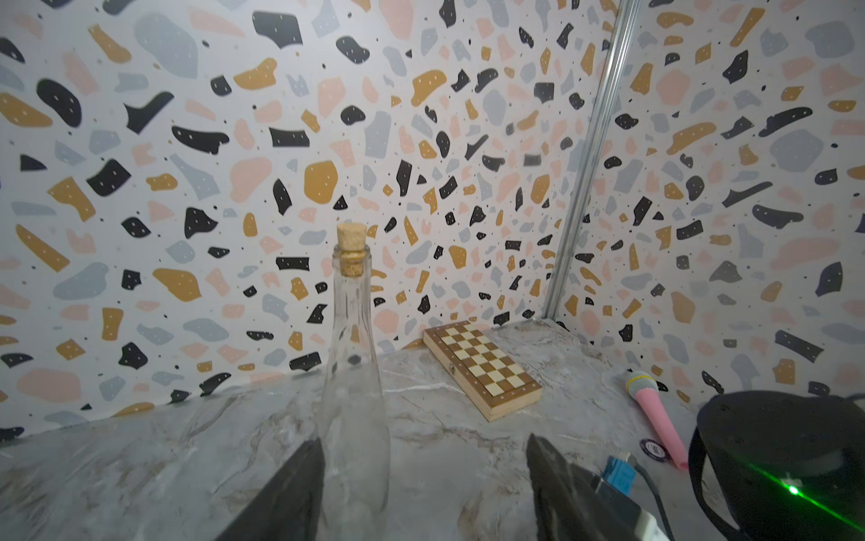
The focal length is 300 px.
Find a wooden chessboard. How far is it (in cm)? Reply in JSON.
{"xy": [493, 380], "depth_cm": 56.0}
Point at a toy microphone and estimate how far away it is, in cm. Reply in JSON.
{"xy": [641, 386], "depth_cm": 57.1}
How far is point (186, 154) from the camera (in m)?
0.41
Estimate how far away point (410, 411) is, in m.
0.52
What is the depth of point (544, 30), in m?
0.58
